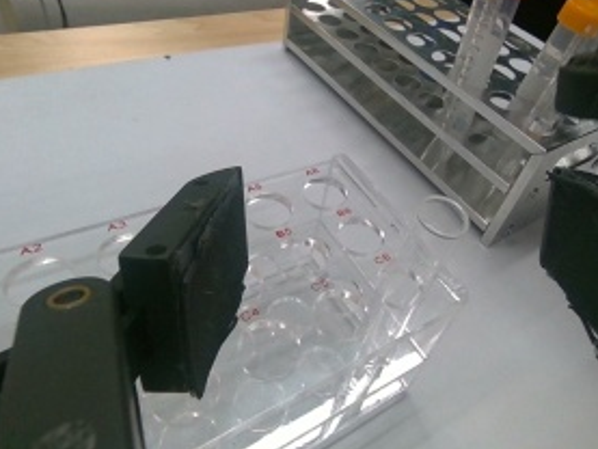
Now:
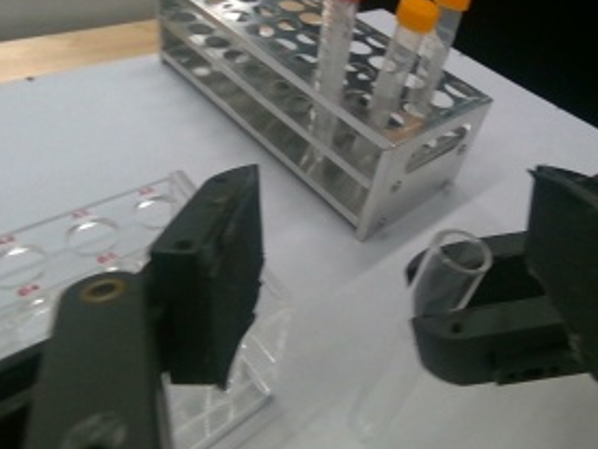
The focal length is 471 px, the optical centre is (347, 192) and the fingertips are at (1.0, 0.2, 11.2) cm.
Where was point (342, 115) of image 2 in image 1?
[487, 115]
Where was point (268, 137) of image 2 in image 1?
[393, 131]
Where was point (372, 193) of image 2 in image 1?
[510, 196]
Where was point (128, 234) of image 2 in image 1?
[300, 211]
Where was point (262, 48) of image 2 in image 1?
[402, 41]
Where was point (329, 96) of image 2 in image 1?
[473, 94]
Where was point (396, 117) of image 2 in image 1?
[544, 121]
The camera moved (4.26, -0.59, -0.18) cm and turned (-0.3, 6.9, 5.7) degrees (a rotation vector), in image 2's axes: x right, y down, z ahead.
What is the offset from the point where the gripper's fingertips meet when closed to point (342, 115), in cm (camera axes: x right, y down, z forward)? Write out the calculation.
Match in image 1: (487, 115)
Lens distortion: small
Without the rotation = (487, 115) rotated by (0.3, -6.9, -5.7) degrees = (419, 104)
Parallax in x = 419 - 342 = 77 px
Pixels from centre = 419 - 347 = 72 px
Depth = (focal length · move right - pixels from centre · move ahead) / parallax = (471 · 4.26 - 72 · (-0.18)) / 77 = (2006.46 - (-12.96)) / 77 = 2019.42 / 77 = 26.2 cm
Right of the camera = (x - centre x) · depth / focal length = (342 - 347) · 26.2 / 471 = -0.3 cm
Down from the camera = (y - centre y) · depth / focal length = (115 - 192) · 26.2 / 471 = -4.3 cm
Offset = (right, down, depth) - fingertips = (-0.3, -4.3, 26.2) - (1.0, 0.2, 11.2) = (-1.3, -4.5, 15.0) cm
Would closing now pinch that exact spot? no
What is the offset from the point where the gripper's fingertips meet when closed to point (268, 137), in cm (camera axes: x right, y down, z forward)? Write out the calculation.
Match in image 1: (393, 131)
Lens distortion: small
Without the rotation = (393, 131) rotated by (0.3, -6.9, -5.7) degrees = (330, 127)
Parallax in x = 330 - 268 = 62 px
Pixels from centre = 330 - 347 = -17 px
Depth = (focal length · move right - pixels from centre · move ahead) / parallax = (471 · 4.26 - (-17) · (-0.18)) / 62 = (2006.46 - 3.06) / 62 = 2003.4 / 62 = 32.3 cm
Right of the camera = (x - centre x) · depth / focal length = (268 - 347) · 32.3 / 471 = -5.4 cm
Down from the camera = (y - centre y) · depth / focal length = (137 - 192) · 32.3 / 471 = -3.8 cm
Offset = (right, down, depth) - fingertips = (-5.4, -3.8, 32.3) - (1.0, 0.2, 11.2) = (-6.4, -4.0, 21.1) cm
Would closing now pinch that exact spot? no
